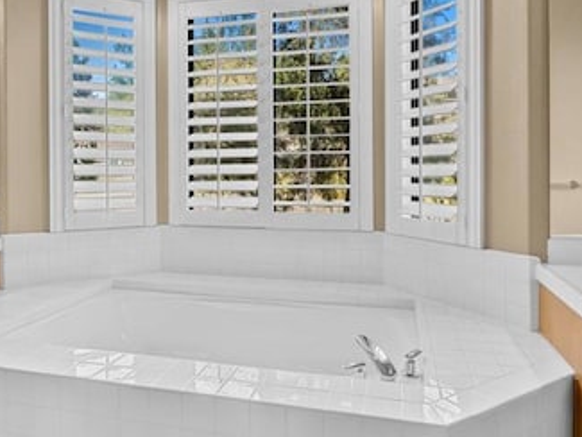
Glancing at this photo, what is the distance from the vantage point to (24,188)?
9.07ft

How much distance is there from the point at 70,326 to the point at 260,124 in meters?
1.38

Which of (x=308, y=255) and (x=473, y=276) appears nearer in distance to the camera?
(x=473, y=276)

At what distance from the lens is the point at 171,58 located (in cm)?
300

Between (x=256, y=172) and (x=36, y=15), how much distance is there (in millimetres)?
1449

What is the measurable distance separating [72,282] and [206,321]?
802 millimetres

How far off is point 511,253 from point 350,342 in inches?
31.8

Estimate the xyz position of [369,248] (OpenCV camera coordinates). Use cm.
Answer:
(41, 15, 283)

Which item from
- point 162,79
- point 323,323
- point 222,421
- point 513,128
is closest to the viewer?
point 222,421

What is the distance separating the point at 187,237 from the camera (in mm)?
3072

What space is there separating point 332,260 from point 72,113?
1.62 m

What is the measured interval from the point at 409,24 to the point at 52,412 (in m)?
2.23

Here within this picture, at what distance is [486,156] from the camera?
7.46 ft

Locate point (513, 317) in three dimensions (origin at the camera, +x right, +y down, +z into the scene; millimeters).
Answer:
(888, 390, 2185)

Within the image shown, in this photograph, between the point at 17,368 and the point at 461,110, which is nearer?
the point at 17,368

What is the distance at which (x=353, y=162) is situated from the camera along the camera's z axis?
110 inches

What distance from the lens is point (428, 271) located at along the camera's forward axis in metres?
2.56

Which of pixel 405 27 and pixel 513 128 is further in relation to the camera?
pixel 405 27

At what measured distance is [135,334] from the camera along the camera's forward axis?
2725mm

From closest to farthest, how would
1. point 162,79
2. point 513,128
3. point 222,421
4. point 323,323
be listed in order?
point 222,421 < point 513,128 < point 323,323 < point 162,79

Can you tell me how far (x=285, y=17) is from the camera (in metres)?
2.82

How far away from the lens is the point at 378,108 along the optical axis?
2756 millimetres

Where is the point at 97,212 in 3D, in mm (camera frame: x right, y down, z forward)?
(-1088, -42, 2948)
